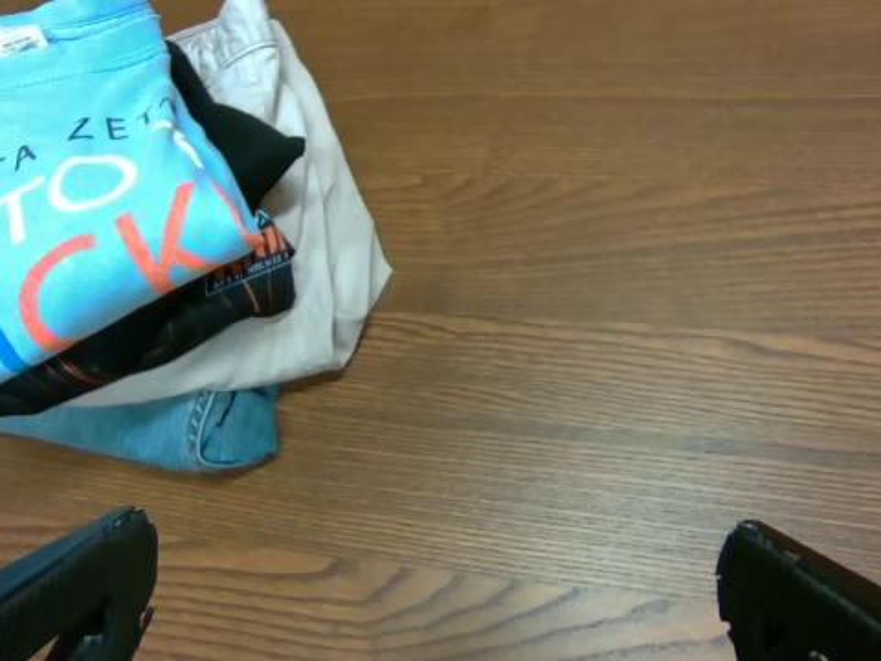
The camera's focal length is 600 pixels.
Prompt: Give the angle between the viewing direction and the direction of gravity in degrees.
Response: 28°

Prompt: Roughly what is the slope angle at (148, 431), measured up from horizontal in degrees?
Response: 24°

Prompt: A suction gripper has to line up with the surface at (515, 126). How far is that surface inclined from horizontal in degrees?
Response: 0°

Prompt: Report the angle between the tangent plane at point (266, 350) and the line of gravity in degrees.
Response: 51°

